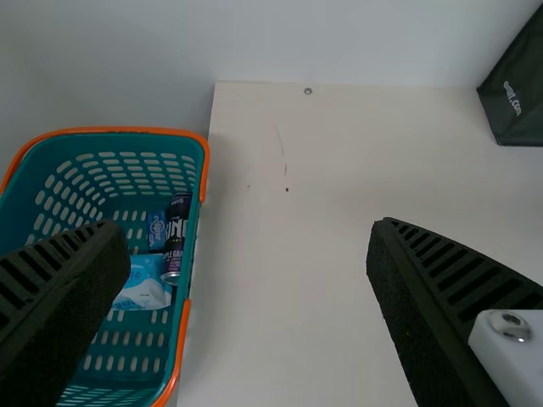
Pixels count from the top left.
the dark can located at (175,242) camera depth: 54.6 cm
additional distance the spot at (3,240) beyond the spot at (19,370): 35.4 cm
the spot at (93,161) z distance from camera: 54.6 cm
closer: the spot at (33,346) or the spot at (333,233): The spot at (33,346)
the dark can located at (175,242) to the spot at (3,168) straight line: 32.9 cm
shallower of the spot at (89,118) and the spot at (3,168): The spot at (3,168)
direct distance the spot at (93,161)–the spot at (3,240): 17.8 cm
